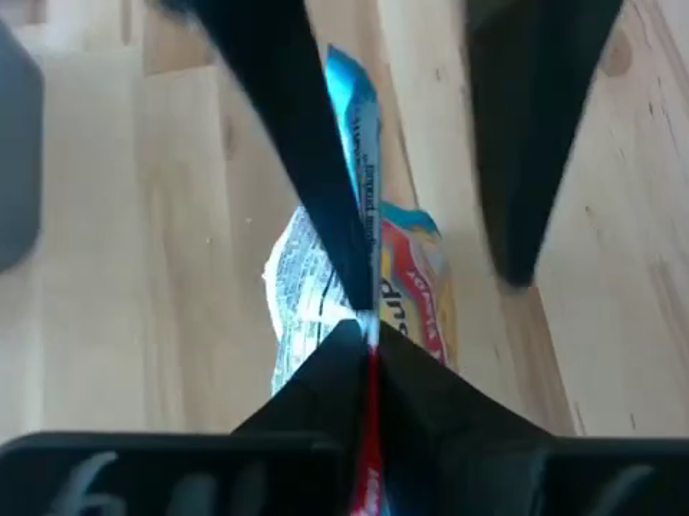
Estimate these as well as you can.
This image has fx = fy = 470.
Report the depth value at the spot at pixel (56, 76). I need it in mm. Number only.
238
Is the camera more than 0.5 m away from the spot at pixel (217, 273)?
No.
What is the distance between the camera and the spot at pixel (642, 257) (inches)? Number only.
8.2
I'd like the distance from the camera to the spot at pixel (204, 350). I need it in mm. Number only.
200
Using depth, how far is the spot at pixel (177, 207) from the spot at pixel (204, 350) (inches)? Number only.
2.7
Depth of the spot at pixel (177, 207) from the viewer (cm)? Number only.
21.8
